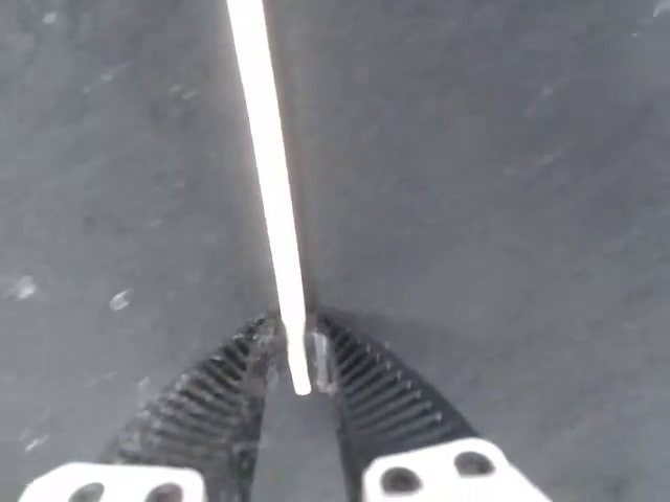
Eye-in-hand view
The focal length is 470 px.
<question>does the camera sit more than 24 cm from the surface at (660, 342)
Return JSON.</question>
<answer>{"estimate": false}</answer>
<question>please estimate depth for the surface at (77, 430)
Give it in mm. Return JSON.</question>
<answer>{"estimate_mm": 142}</answer>
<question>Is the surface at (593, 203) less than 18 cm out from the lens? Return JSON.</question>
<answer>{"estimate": true}</answer>
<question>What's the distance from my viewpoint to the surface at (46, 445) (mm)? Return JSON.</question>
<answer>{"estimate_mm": 145}</answer>
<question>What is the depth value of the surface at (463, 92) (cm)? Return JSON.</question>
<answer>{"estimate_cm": 9.8}</answer>
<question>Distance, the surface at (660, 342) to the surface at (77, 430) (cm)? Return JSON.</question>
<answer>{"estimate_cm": 16.7}</answer>
